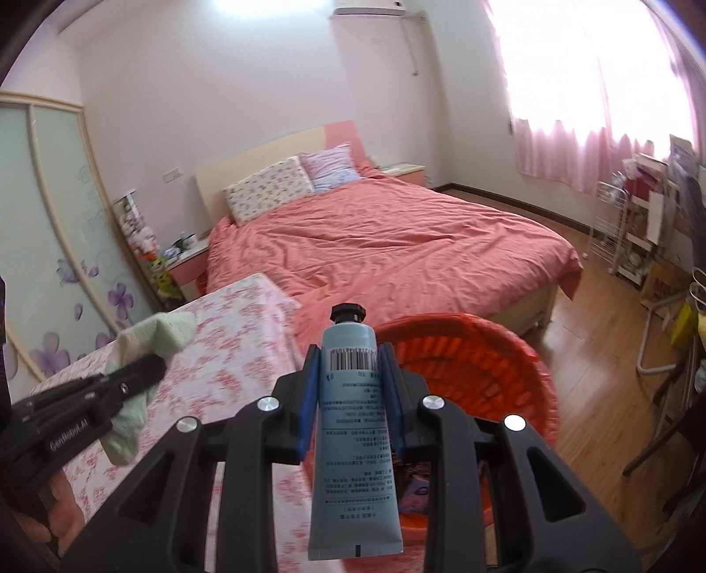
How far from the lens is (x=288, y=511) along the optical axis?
179 mm

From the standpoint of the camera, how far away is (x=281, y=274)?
1105 millimetres

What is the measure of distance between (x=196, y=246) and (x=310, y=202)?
1.04m

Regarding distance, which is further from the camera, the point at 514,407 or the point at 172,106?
the point at 172,106

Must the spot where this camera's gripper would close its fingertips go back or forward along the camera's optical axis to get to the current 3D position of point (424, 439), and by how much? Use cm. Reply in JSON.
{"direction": "back", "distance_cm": 6.5}

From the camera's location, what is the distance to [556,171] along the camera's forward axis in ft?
5.27

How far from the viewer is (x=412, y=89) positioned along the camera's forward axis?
2.32m

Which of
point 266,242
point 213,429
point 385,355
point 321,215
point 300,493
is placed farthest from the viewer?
point 321,215

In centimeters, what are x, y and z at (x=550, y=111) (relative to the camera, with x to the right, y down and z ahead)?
(158.8, -140.1, 135.5)

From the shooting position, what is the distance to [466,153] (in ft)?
8.31

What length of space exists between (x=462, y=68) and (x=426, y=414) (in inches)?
123.57

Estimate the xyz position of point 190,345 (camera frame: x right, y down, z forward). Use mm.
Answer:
(-284, 102, 418)

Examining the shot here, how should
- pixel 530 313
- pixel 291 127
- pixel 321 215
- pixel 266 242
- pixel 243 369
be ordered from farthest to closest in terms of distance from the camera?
1. pixel 291 127
2. pixel 321 215
3. pixel 266 242
4. pixel 530 313
5. pixel 243 369

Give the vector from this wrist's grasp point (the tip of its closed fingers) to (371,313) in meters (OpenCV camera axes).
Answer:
(0.059, 0.036, 0.639)

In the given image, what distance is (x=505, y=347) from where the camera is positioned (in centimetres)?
29.3

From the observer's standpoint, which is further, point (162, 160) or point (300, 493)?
point (162, 160)

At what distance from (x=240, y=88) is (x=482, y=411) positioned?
2.67 m

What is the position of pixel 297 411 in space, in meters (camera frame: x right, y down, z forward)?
(-0.016, 0.037, 0.074)

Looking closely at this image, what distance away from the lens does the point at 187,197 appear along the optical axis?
2.01 metres

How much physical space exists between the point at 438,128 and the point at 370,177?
1.33 metres

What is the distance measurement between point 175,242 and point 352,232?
176.0cm

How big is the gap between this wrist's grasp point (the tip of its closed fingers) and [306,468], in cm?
17.3

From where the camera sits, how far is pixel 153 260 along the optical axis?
1.96 metres

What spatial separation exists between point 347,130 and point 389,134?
1.673 feet

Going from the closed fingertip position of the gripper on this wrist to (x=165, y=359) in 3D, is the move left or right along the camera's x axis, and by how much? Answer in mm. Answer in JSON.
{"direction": "left", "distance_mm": 127}

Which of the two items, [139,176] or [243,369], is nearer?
[243,369]

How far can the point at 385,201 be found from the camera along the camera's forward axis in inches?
63.56
